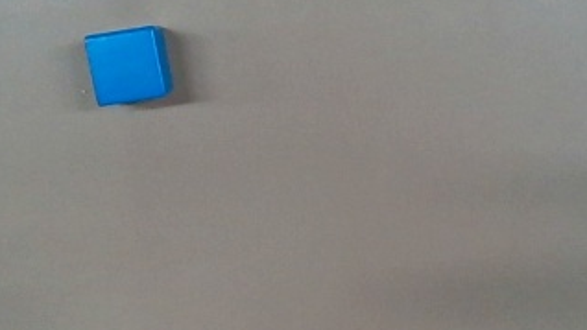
Width across the blue block at column 126, row 61, please. Tell me briefly.
=> About 2.1 in across.
How far does the camera sit from the blue block at column 126, row 61? Tell me briefly.
=> Roughly 19.6 in from the viewpoint.
